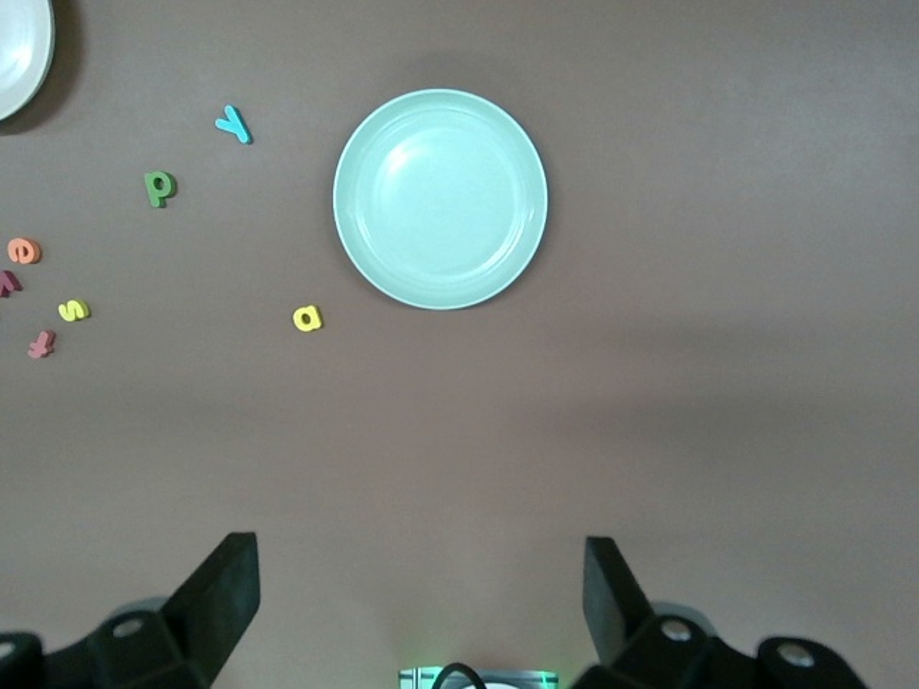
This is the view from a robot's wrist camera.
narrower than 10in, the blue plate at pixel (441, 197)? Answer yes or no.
Yes.

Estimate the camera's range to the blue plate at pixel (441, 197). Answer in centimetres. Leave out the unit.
53.2

